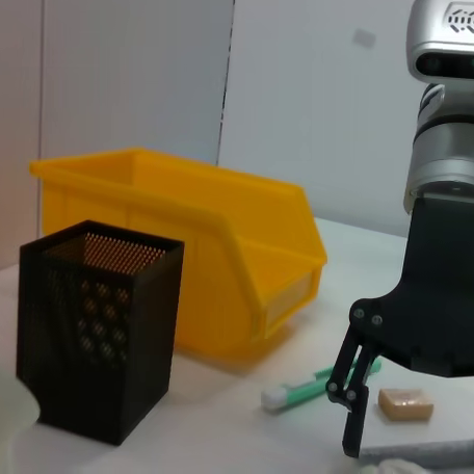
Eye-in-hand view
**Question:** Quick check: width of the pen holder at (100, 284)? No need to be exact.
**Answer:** 10cm

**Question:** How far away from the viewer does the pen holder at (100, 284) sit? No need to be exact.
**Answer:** 35cm

